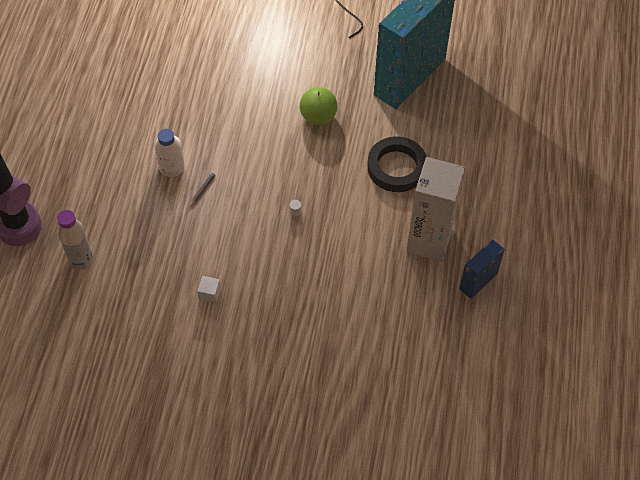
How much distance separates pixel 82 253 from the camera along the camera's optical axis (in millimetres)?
1934

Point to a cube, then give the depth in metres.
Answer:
[209, 289], 1.919 metres

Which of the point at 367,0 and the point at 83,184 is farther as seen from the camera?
the point at 367,0

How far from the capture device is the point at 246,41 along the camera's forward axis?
2254mm

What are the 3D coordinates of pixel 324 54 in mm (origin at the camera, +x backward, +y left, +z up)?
(-2237, -9, 379)

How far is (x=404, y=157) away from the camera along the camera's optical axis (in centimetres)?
210.6

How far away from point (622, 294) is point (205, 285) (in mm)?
743

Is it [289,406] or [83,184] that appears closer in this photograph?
[289,406]

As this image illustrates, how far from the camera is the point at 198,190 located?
2058 millimetres

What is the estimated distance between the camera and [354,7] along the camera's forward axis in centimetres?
230.4

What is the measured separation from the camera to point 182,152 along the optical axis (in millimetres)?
2058

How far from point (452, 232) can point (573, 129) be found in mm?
346

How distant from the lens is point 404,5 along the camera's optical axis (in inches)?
79.73

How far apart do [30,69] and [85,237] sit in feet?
1.587

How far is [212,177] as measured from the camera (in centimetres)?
207.1

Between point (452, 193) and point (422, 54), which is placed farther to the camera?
point (422, 54)

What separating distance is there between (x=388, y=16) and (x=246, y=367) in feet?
2.268

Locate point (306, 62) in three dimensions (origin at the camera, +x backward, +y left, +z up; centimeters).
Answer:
(-222.6, 2.7, 36.1)
